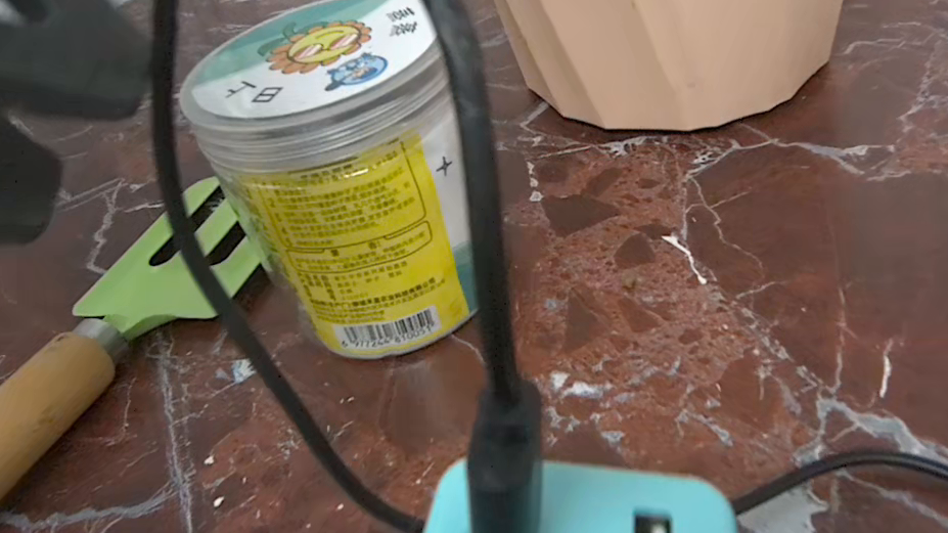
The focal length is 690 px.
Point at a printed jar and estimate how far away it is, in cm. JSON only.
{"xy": [319, 99], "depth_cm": 18.2}
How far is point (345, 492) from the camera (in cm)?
19.1
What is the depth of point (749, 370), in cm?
20.2
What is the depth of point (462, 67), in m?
0.071
